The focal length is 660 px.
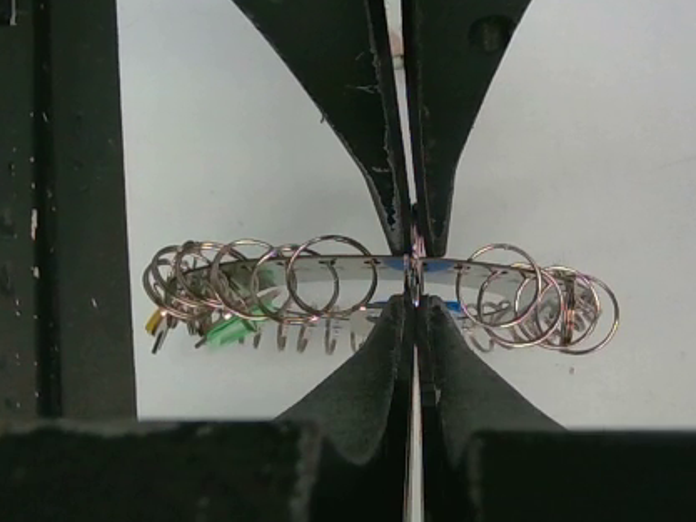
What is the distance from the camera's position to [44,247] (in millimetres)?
347

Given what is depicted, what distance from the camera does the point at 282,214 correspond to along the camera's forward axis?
374 mm

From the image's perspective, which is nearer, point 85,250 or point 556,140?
point 85,250

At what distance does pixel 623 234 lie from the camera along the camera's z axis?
0.421 m

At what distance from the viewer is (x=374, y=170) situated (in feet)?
0.472

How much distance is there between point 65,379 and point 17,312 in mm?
40

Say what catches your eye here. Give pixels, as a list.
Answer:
- green tag (226, 327)
- yellow tag (151, 327)

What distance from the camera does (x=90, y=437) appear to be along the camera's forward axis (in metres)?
0.037

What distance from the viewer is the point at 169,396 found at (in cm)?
34.1

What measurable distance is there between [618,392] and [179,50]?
0.334 meters

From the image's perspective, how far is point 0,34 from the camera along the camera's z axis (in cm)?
35.8

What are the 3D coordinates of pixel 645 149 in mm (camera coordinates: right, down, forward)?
(211, -79, 441)

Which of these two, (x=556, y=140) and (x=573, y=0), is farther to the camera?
(x=573, y=0)

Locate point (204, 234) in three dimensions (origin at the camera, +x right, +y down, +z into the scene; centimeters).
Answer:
(-7.6, -1.5, 36.2)

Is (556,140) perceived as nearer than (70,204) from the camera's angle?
No

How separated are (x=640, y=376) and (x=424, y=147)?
32.8 centimetres

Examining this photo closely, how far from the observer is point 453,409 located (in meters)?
0.083

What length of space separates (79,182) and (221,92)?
0.298ft
